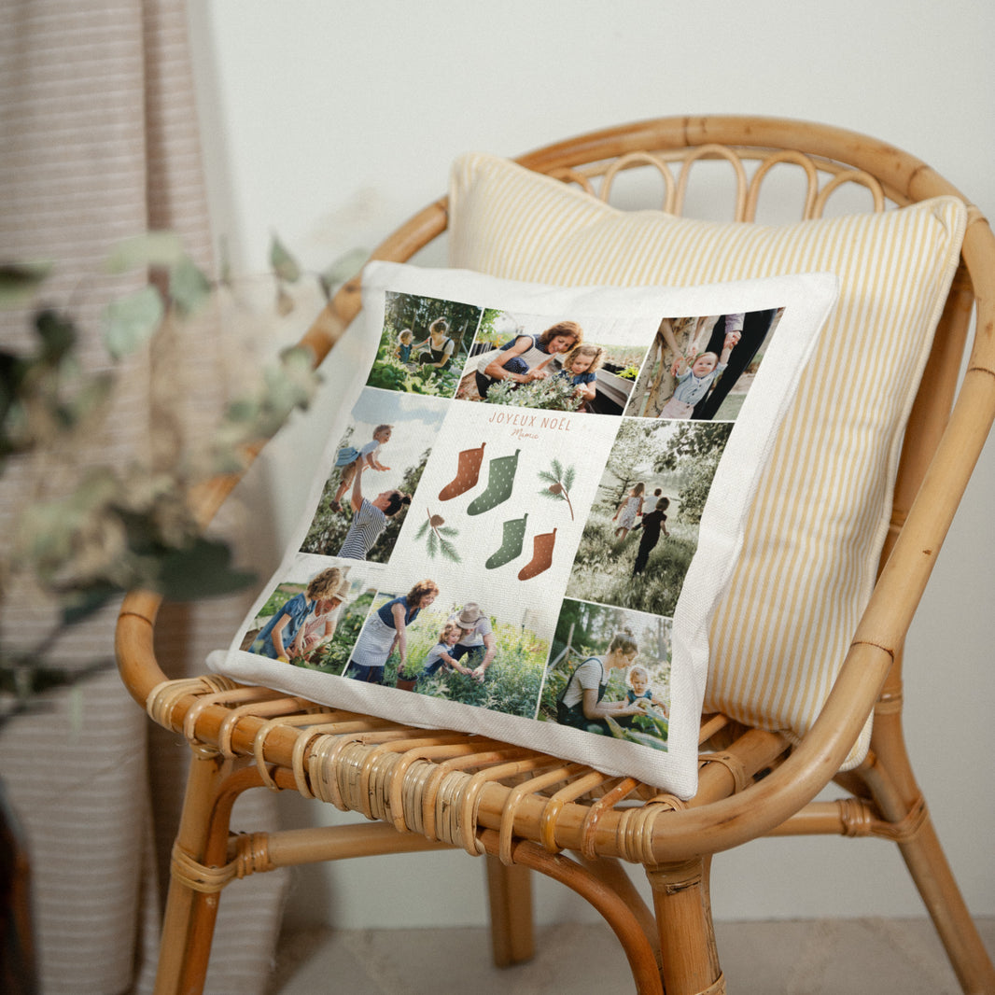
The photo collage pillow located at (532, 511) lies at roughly 42.0 inches from the camera.
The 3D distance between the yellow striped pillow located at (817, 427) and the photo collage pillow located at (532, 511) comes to 10.0 inches.
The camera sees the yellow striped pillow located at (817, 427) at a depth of 45.4 inches.
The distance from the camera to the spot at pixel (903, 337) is 45.2 inches.
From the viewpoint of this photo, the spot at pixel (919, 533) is 41.7 inches away.
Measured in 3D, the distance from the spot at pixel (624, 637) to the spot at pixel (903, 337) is 13.9 inches.
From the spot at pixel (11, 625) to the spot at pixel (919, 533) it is 26.2 inches.
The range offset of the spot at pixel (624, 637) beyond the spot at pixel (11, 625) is 13.9 inches.
